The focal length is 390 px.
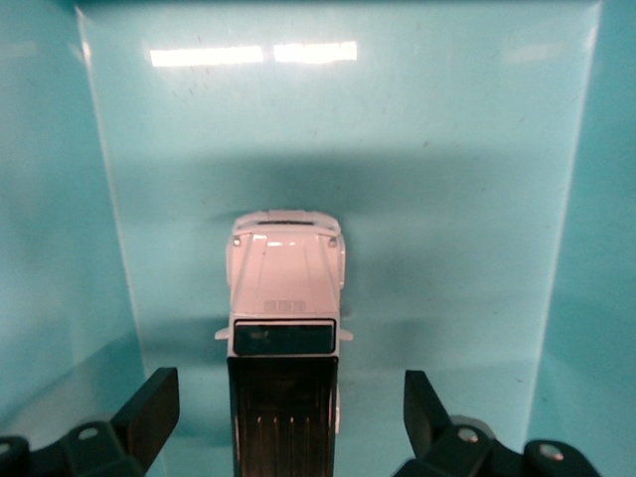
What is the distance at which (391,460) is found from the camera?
0.760ft

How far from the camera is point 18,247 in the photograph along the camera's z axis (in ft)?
0.402

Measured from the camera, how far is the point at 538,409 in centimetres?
21.7

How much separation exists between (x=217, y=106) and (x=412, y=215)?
0.335 feet

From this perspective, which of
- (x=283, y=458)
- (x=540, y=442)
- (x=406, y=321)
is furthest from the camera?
(x=406, y=321)

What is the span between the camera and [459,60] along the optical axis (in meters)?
0.166

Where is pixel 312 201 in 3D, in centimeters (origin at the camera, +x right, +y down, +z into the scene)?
(-0.4, -1.8, 18.1)

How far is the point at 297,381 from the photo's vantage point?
147mm

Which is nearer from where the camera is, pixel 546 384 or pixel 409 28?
pixel 409 28

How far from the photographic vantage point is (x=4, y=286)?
0.117m

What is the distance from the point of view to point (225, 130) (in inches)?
6.66

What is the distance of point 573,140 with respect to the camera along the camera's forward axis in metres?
0.179

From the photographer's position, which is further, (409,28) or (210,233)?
(210,233)

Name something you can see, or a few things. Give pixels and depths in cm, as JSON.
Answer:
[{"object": "white jeep toy", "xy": [286, 298], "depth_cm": 15.1}]

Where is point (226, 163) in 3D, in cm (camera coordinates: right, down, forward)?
(-4.3, -3.5, 17.3)

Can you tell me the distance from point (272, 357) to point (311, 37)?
131 mm

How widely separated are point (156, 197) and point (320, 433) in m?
0.125

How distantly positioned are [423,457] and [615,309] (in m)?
0.125
